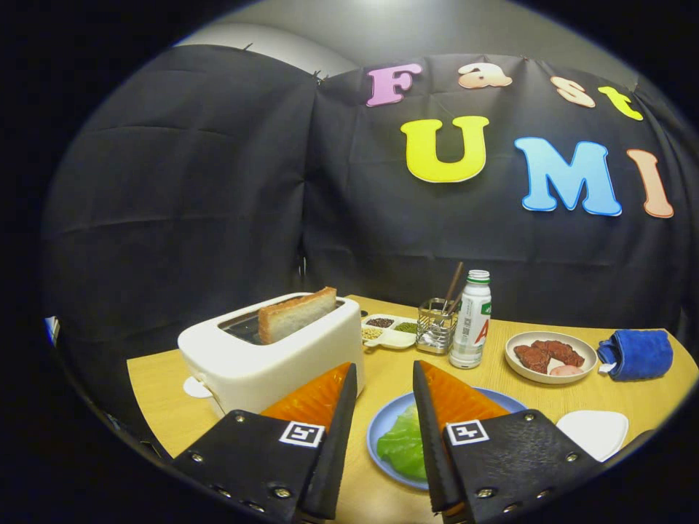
Question: Find the depth of the white toaster near (268, 356). Answer in metres.
Answer: 0.161

Question: From the camera, how far is the white bottle near (470, 320) (metres)?
Answer: 0.342

Question: Please compare the spot at pixel (510, 196) and the blue plate near (377, 429) and say which is nearer to the camera.
Answer: blue plate near (377, 429)

